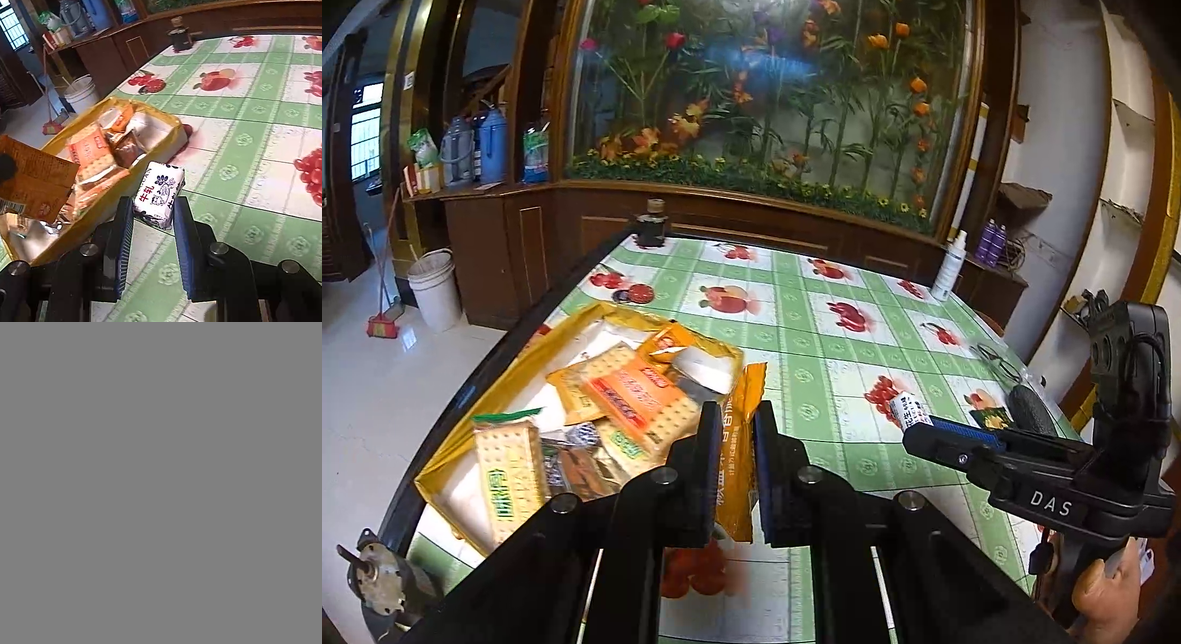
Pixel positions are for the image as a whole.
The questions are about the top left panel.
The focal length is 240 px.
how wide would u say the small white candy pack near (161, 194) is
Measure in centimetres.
1.9 centimetres
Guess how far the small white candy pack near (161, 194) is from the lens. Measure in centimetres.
12.0 centimetres
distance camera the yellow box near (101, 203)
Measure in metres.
0.268 metres
